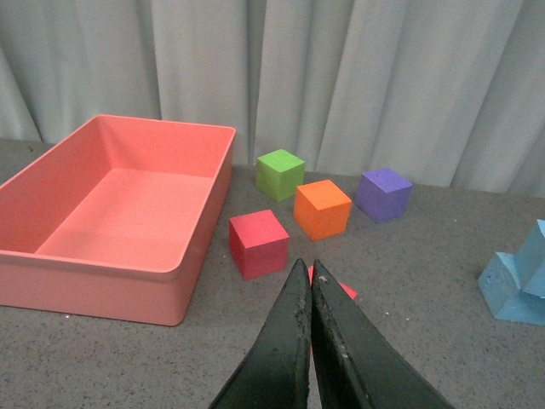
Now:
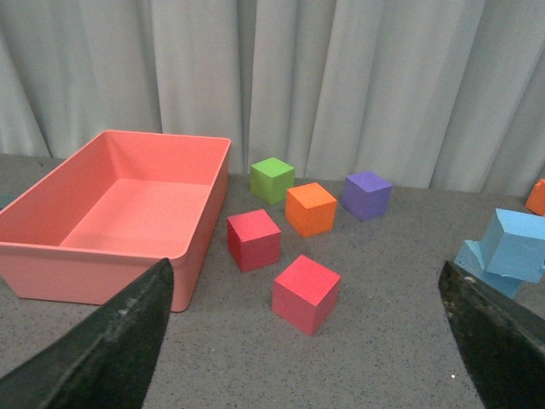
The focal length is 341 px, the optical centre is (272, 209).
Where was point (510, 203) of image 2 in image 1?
[538, 206]
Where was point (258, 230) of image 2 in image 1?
[263, 234]
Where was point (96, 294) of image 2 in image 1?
[78, 304]
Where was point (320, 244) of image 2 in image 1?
[332, 249]
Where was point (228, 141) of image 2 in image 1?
[233, 130]
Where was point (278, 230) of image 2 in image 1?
[286, 235]
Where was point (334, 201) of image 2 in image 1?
[348, 202]
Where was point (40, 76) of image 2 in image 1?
[28, 52]
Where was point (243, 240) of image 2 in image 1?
[246, 246]
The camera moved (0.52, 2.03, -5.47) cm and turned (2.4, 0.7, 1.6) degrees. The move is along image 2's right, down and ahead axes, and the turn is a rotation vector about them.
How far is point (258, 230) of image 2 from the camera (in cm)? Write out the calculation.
Match in image 1: (263, 234)
Lens distortion: small
With the camera's turn undone = (263, 234) rotated by (-2.4, -0.7, -1.6) degrees = (260, 249)
Disparity in y = 249 - 230 = 19 px
Pixels from centre = 249 - 209 = 40 px
Depth = (focal length · move down - pixels from centre · move ahead) / disparity = (341 · 2.03 - 40 · (-5.47)) / 19 = (692.23 - (-218.8)) / 19 = 911.03 / 19 = 47.9 cm
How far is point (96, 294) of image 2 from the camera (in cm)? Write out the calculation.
Match in image 1: (78, 304)
Lens distortion: small
With the camera's turn undone = (78, 304) rotated by (-2.4, -0.7, -1.6) degrees = (73, 326)
Disparity in y = 326 - 294 = 32 px
Pixels from centre = 326 - 209 = 117 px
Depth = (focal length · move down - pixels from centre · move ahead) / disparity = (341 · 2.03 - 117 · (-5.47)) / 32 = (692.23 - (-639.99)) / 32 = 1332.22 / 32 = 41.6 cm
